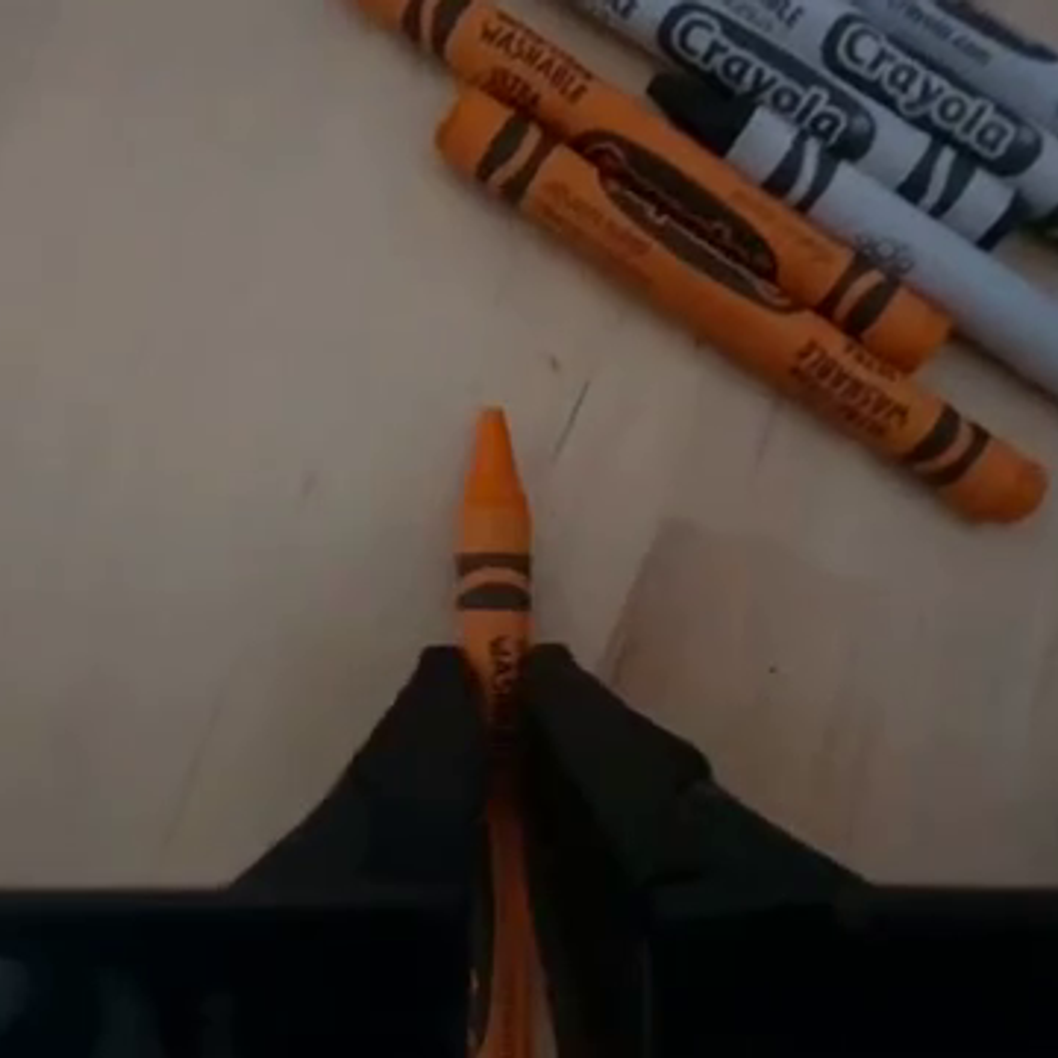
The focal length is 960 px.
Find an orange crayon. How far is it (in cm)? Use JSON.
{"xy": [780, 339], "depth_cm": 9.6}
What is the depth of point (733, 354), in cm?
9.8
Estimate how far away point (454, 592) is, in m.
0.098
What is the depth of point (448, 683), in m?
0.094
